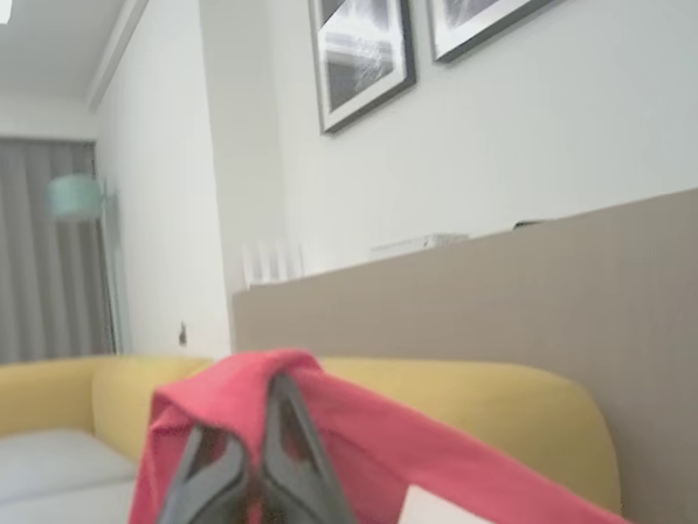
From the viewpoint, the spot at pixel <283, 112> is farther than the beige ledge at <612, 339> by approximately 1.3 m.
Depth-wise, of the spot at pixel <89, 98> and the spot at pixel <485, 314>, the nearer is the spot at pixel <485, 314>.
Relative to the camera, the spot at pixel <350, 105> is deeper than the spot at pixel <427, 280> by 0.6 m.
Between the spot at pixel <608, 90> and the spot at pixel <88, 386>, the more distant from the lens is the spot at pixel <88, 386>.
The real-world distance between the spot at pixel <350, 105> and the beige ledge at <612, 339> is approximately 1.2 m.
